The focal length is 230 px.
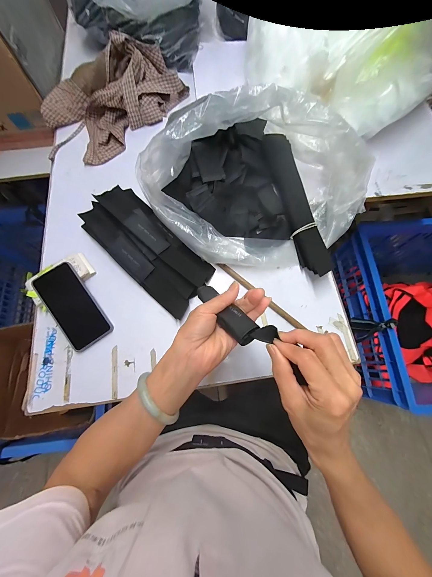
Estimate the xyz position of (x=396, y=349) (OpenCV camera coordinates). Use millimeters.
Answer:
(539, 184, 688)

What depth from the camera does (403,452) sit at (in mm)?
1002

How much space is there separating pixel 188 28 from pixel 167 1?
86mm

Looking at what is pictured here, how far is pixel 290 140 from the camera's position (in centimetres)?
54.1

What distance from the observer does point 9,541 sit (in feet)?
0.64

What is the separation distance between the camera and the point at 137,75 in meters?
0.57

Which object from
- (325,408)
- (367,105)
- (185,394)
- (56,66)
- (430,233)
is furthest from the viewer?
(430,233)

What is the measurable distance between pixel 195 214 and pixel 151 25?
59.5cm

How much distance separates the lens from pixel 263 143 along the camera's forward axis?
513 mm

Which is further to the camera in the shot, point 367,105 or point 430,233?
point 430,233

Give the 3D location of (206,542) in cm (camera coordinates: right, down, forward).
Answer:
(-0.8, 21.9, 19.8)

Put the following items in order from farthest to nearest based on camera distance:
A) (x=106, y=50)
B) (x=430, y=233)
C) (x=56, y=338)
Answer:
1. (x=430, y=233)
2. (x=106, y=50)
3. (x=56, y=338)

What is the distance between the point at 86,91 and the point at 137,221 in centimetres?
41.8

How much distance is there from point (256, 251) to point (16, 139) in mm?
761

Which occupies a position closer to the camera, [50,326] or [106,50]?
[50,326]

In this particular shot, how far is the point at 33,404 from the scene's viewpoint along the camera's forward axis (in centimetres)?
40.5

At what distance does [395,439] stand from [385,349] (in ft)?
2.00

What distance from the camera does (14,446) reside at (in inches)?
25.14

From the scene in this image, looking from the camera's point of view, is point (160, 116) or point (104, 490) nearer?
point (104, 490)

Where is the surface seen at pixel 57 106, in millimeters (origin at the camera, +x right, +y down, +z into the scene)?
(-408, -467, 592)

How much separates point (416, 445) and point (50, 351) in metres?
1.44

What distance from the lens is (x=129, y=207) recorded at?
0.51m

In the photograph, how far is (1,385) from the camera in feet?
2.52
